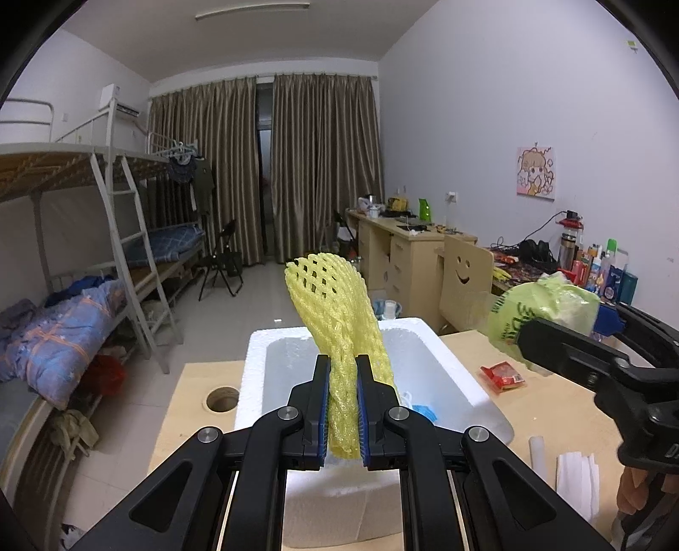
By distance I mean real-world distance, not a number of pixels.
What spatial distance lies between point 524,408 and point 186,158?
2.93 meters

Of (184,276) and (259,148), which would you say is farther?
(259,148)

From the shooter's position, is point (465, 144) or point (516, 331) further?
point (465, 144)

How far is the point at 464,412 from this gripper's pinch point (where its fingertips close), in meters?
0.11

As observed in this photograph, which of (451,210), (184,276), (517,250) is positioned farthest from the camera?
(184,276)

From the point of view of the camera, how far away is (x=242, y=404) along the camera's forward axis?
158mm

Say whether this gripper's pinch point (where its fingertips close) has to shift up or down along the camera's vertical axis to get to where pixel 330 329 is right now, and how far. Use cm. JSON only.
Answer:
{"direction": "up", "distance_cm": 1.9}

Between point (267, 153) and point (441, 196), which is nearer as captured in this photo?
point (441, 196)

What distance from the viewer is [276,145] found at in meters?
2.88

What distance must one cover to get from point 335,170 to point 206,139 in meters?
1.82

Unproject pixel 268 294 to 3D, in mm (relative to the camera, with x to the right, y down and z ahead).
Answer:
(-738, -8, 2572)

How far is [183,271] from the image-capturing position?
2615mm

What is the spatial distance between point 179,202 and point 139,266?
1241 millimetres

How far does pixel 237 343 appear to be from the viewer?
5.807 feet

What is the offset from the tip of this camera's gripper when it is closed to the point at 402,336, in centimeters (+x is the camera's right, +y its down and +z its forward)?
(6.2, 0.7, 12.7)

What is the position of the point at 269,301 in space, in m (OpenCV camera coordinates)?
(-0.685, 0.057, 2.431)

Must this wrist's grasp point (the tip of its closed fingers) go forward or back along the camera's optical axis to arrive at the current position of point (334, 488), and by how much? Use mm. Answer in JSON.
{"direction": "back", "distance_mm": 25}

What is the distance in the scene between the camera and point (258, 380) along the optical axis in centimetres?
18.3

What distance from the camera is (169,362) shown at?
1491mm

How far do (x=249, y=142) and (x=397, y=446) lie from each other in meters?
3.62

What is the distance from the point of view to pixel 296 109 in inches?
107.69

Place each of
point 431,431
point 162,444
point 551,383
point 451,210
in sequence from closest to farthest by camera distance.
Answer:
point 431,431
point 162,444
point 551,383
point 451,210

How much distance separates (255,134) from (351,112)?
1.31 metres

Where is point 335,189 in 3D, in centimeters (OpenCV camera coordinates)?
(-8.2, -140.8, 329.4)

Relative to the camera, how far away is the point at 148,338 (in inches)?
49.61

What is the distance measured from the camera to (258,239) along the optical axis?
10.902 ft

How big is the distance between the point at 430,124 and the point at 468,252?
176.1cm
